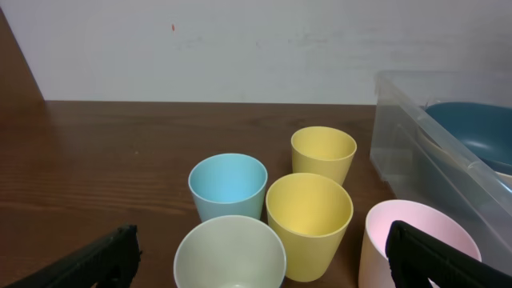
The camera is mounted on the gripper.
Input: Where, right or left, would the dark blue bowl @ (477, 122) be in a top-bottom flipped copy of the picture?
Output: Right
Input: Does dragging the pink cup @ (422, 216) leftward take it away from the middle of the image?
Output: No
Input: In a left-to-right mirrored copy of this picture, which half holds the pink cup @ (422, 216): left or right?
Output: Left
